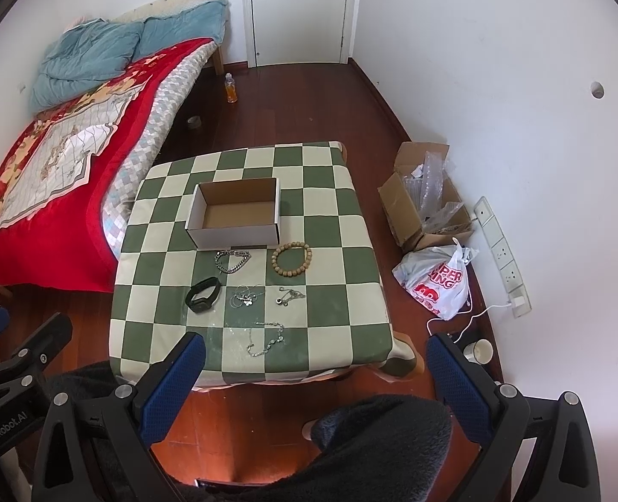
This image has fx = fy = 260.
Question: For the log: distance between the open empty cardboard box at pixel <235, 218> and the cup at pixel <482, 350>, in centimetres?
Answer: 86.6

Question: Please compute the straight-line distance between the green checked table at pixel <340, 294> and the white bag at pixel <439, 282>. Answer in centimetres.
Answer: 46.5

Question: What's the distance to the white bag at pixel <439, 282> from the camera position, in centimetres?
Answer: 76.1

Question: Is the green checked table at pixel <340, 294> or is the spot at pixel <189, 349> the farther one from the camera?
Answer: green checked table at pixel <340, 294>

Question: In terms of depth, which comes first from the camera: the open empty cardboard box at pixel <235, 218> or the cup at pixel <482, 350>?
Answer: open empty cardboard box

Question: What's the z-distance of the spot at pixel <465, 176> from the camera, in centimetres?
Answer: 87.4

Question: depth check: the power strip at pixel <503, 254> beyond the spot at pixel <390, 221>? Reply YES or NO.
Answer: NO

